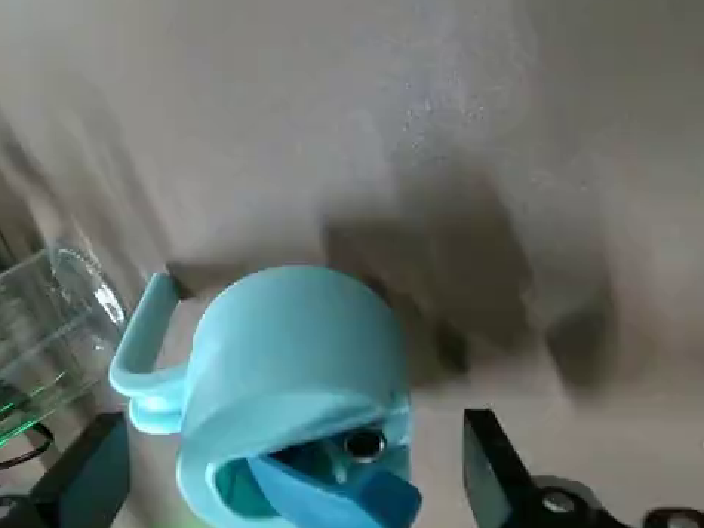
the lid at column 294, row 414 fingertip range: 2.7 cm
